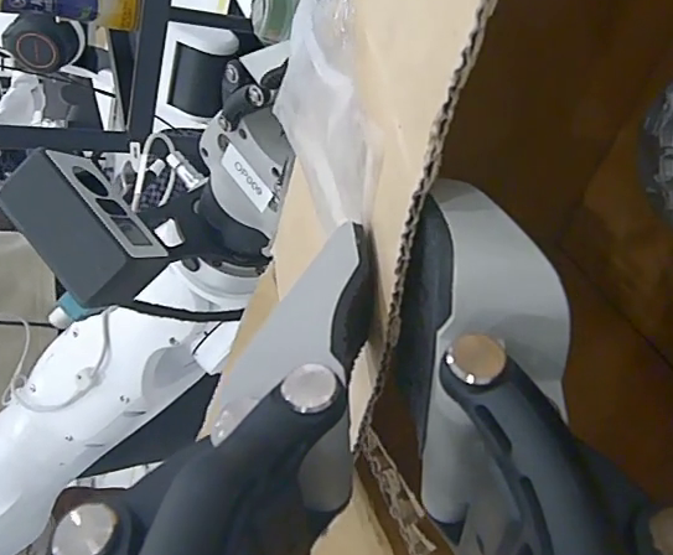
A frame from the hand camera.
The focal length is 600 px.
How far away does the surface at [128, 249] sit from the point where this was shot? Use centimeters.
25.2 centimeters
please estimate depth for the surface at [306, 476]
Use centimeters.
8.5 centimeters
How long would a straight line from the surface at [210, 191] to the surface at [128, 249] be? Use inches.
3.4 inches
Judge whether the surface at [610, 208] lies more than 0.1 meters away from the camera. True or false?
true
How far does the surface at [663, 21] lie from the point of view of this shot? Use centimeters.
22.3 centimeters
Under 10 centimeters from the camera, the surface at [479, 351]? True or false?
true
